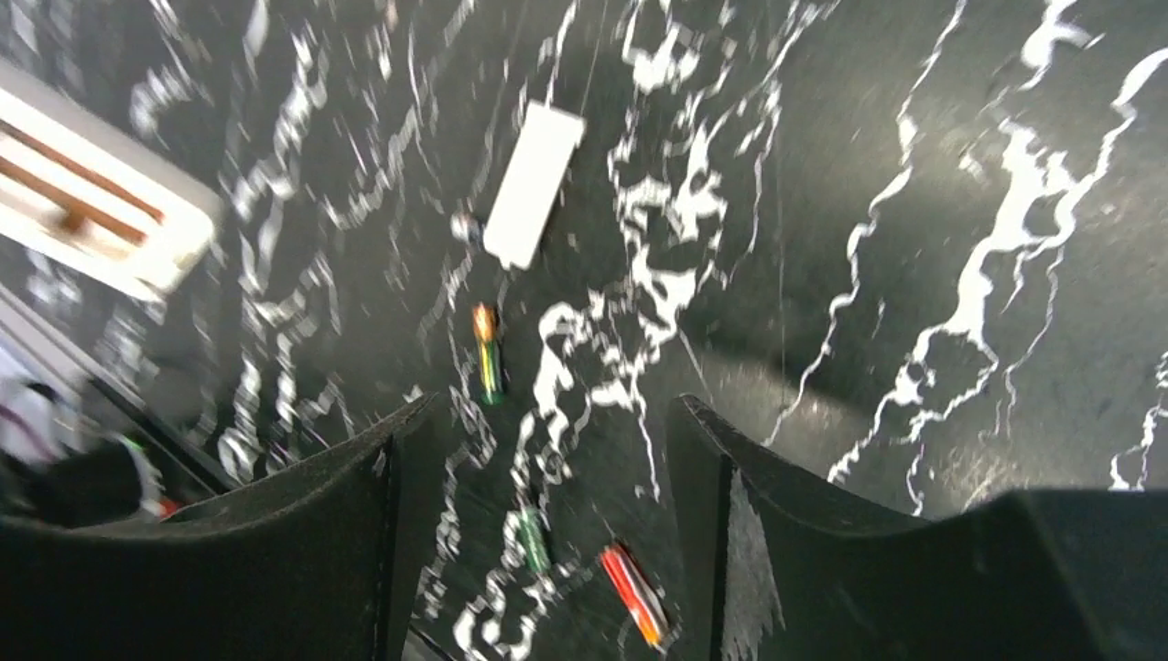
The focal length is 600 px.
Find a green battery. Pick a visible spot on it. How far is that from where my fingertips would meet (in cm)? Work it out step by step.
Where the fingertips would meet: at (553, 407), depth ≈ 14.9 cm
Green battery: at (529, 515), depth ≈ 28.1 cm
Ahead = object depth − fingertip depth = 28.1 − 14.9 = 13.2 cm
Right of the fingertips ≈ -1.8 cm
Down from the fingertips ≈ 6.7 cm
Total distance = √(ahead² + right² + down²) = √(13.2² + (-1.8)² + 6.7²) = 14.9 cm
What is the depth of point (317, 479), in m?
0.090
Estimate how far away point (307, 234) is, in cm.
32.4
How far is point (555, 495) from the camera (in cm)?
27.7
